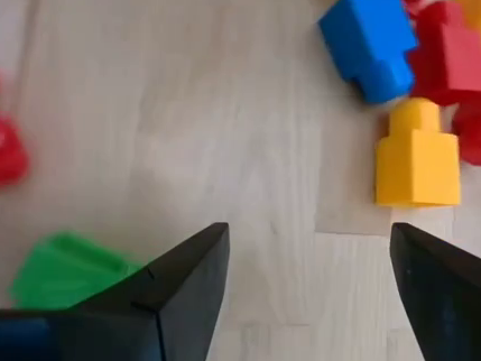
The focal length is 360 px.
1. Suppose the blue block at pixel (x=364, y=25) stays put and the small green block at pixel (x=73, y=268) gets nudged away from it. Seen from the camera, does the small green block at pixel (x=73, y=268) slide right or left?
left
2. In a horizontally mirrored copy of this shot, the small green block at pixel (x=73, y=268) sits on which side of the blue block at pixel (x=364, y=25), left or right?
right
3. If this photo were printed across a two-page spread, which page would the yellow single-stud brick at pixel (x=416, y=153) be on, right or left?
right
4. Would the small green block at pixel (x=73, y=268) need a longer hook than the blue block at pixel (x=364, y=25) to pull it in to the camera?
no
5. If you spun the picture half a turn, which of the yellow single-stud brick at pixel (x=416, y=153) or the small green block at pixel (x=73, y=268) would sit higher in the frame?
the small green block
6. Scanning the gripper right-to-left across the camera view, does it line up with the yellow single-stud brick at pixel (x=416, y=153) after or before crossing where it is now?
before
